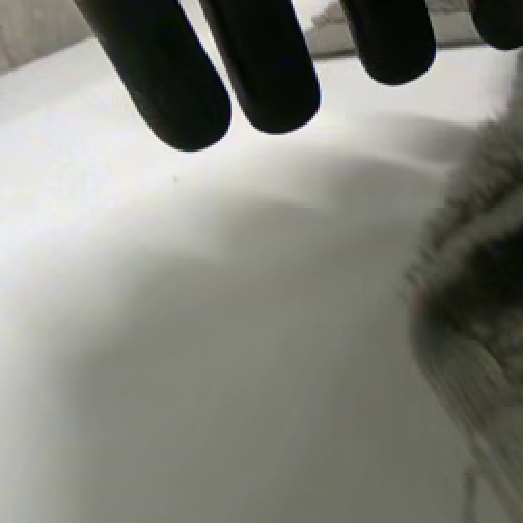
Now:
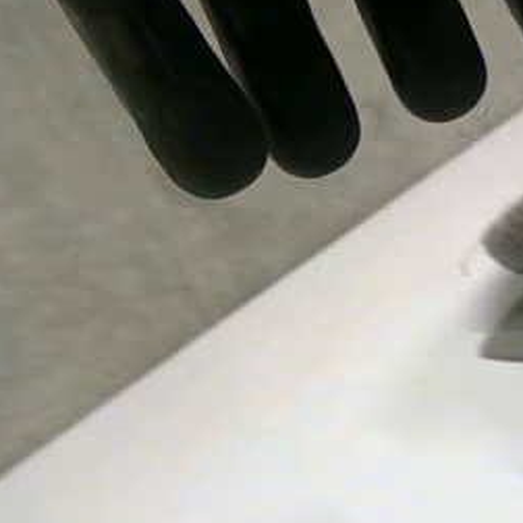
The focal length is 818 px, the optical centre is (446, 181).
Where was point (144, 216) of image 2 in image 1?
out of view
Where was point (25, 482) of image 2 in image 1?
out of view
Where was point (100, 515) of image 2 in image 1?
out of view
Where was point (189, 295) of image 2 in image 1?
out of view
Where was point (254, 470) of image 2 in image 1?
out of view
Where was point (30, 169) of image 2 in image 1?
out of view
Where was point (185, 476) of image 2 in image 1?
out of view
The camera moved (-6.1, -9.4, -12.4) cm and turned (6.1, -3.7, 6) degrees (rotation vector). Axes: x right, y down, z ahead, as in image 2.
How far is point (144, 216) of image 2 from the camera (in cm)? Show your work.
Match in image 1: out of view, so can't triangulate
Depth by eye ≈ 59.5 cm
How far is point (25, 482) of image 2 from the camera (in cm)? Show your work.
Match in image 1: out of view, so can't triangulate
Depth by eye ≈ 51.5 cm
